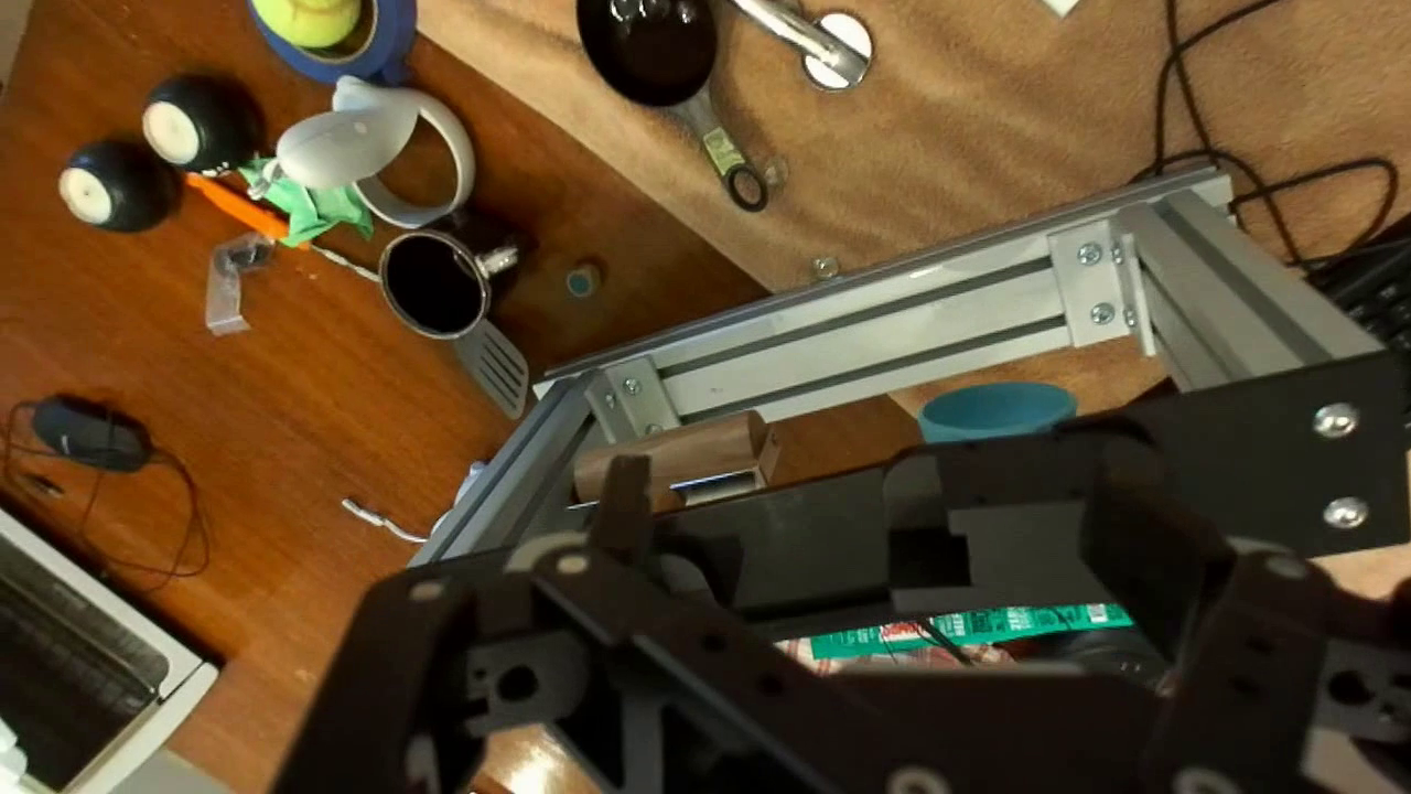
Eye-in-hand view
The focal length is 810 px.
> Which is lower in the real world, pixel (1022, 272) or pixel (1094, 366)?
pixel (1094, 366)
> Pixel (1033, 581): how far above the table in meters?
approximately 0.308m
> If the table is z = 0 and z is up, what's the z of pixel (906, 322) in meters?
approximately 0.037m
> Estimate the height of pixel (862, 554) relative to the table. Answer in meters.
approximately 0.260m
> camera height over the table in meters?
approximately 0.545m
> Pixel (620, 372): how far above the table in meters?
approximately 0.043m
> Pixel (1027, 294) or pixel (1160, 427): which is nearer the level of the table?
pixel (1027, 294)
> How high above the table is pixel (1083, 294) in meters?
approximately 0.043m
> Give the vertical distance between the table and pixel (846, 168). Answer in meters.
approximately 0.000m
